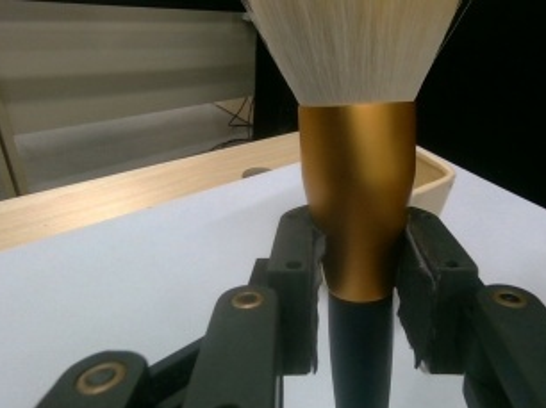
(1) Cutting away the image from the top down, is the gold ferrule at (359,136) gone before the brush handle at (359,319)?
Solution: Yes.
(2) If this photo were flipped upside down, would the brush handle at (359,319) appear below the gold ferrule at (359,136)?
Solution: No.
